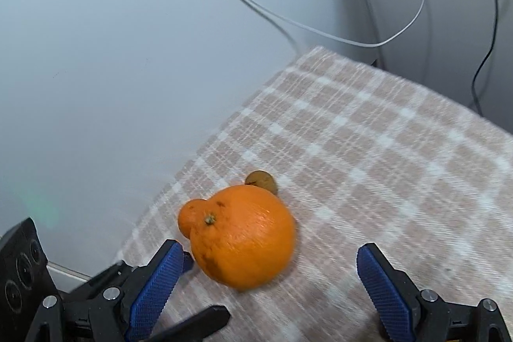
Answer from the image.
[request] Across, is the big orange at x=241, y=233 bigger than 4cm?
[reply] yes
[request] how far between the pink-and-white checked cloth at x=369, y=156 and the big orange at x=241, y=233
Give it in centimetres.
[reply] 11.6cm
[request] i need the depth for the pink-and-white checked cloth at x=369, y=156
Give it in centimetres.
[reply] 17.9cm
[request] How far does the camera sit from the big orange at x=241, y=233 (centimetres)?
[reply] 13.6cm
